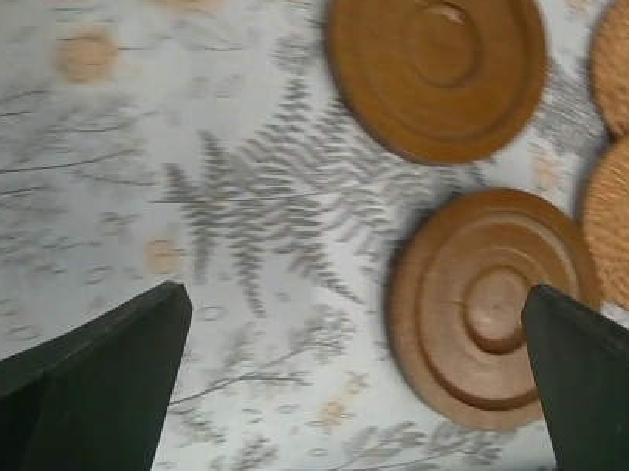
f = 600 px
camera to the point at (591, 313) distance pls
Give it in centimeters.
Approx. 12 centimeters

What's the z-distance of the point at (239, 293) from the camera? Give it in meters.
Approx. 0.25 meters

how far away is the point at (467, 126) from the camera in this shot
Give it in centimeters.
Approx. 27 centimeters

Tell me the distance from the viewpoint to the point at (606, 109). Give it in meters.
Approx. 0.29 meters

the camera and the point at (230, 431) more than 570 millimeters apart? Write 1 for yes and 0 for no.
0

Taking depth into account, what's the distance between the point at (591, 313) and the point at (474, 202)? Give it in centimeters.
Approx. 15 centimeters

